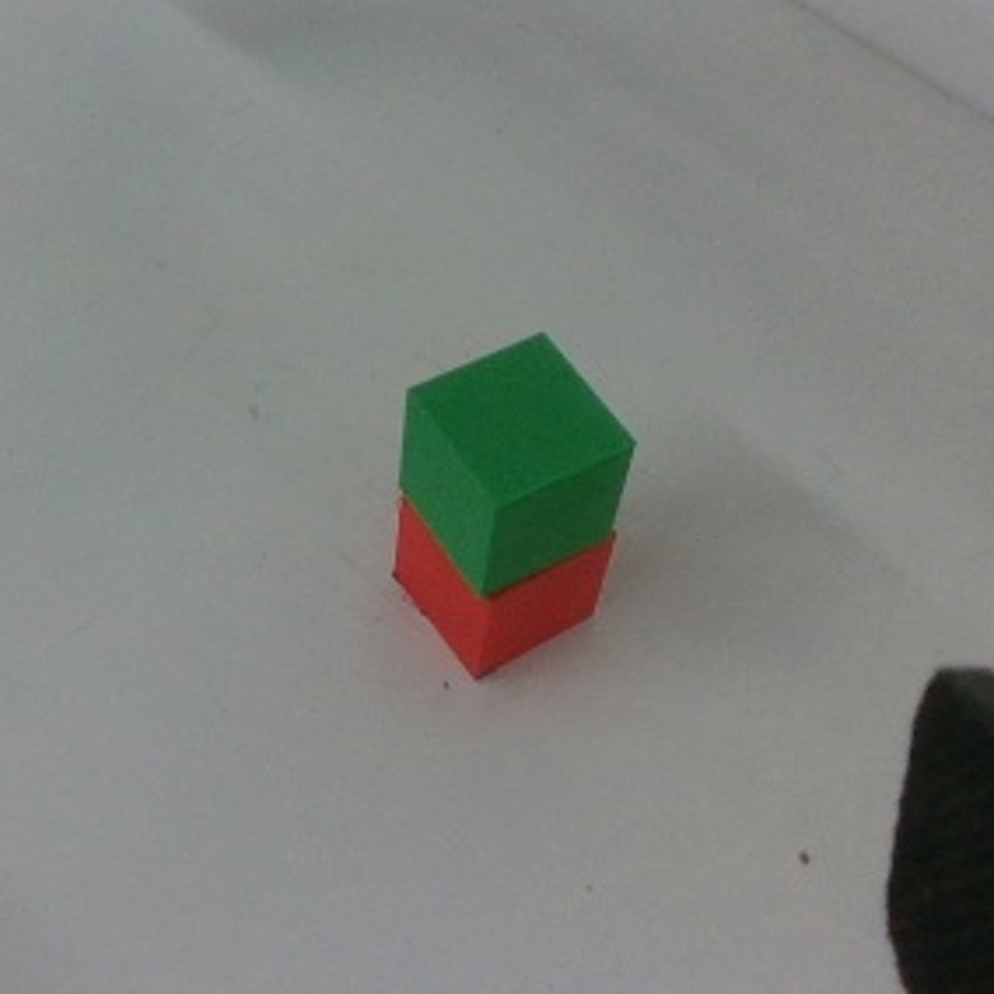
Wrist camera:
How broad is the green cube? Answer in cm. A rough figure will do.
7

